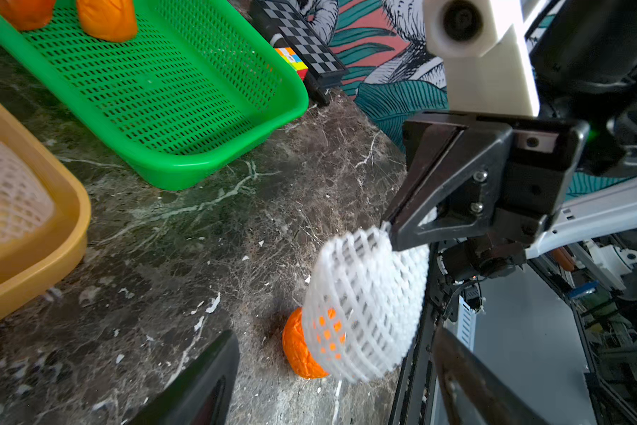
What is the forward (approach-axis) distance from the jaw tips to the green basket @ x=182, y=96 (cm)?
about 32.4 cm
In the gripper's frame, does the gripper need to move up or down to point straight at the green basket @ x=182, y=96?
up
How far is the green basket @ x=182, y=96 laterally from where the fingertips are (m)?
0.225 m to the left
